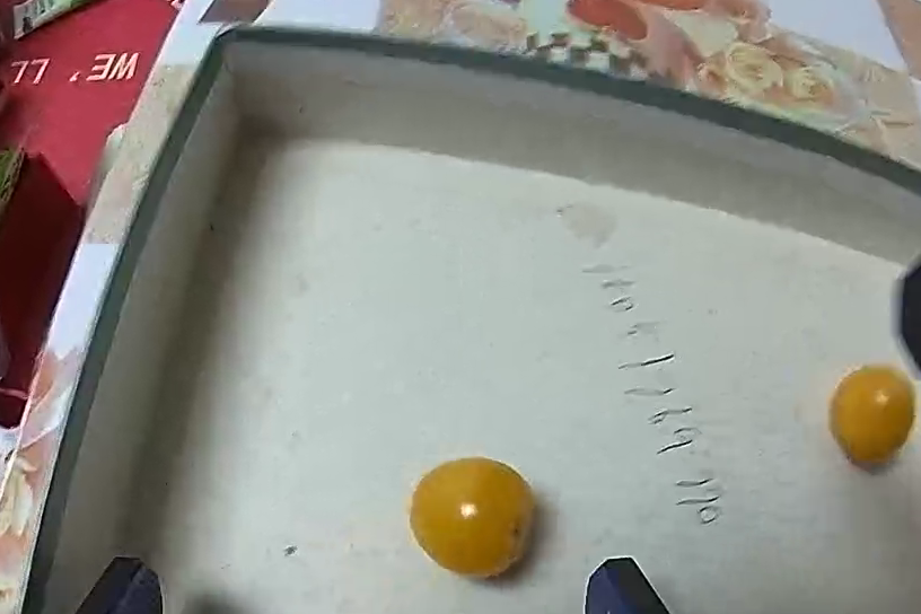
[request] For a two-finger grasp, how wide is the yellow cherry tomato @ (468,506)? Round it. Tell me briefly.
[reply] Around 2cm across.
